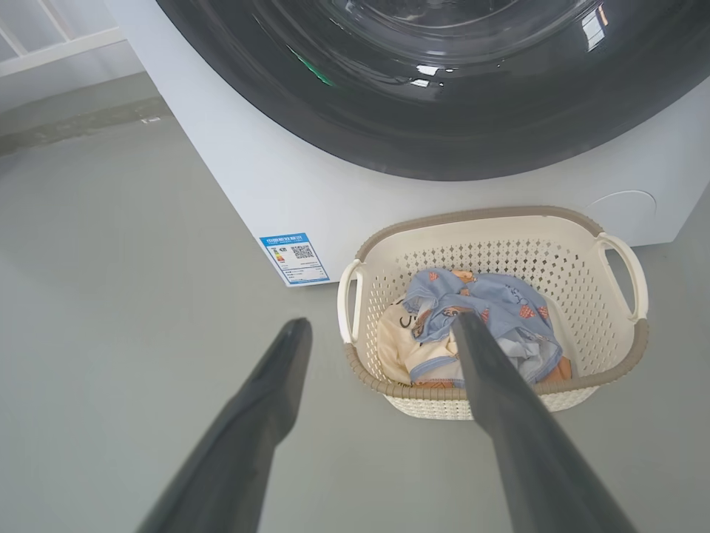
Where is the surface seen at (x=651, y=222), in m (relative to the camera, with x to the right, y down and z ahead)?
(0.382, -0.057, 0.433)

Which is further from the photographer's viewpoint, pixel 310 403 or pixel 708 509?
pixel 310 403

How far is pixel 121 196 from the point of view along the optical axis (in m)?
0.919

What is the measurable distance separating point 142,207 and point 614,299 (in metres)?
0.919

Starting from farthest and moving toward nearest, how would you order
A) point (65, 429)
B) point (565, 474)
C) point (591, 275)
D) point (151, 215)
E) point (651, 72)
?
point (151, 215) > point (65, 429) > point (591, 275) > point (651, 72) > point (565, 474)

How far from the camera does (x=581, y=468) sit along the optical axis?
0.057m

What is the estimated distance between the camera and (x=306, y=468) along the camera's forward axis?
1.420ft

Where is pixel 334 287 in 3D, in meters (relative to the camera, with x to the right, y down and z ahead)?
(-0.032, 0.034, 0.587)

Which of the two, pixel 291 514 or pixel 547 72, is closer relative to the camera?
pixel 547 72

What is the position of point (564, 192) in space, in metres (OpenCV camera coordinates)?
(0.244, -0.086, 0.405)

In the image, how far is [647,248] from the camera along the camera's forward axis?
1.589ft

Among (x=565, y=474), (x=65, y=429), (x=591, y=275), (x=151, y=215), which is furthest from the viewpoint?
(x=151, y=215)

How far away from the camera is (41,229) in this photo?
0.910 metres

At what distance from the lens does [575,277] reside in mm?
407

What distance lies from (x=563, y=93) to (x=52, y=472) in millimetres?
744

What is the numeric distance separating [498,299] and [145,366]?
0.519 metres

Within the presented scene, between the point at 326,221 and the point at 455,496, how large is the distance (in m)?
0.339

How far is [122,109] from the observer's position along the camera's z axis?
1042mm

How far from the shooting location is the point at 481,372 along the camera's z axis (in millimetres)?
82

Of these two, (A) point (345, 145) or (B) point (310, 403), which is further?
(B) point (310, 403)

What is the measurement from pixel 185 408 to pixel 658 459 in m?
0.566

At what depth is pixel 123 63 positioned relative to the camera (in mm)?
1058

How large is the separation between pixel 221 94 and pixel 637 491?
554 millimetres
